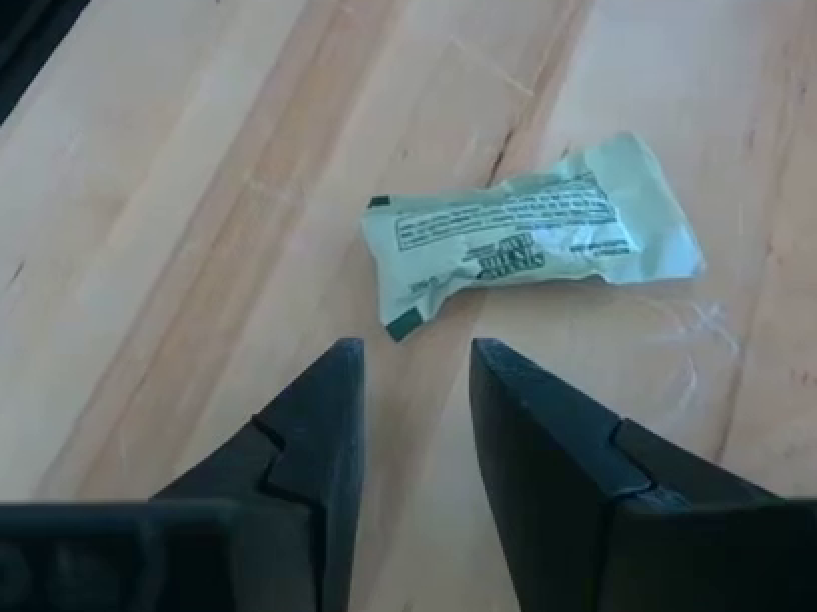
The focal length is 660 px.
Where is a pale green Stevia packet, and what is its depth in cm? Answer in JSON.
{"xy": [575, 223], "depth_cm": 12.0}
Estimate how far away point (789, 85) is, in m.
0.131
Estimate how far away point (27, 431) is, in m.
0.133
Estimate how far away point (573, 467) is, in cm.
6.5
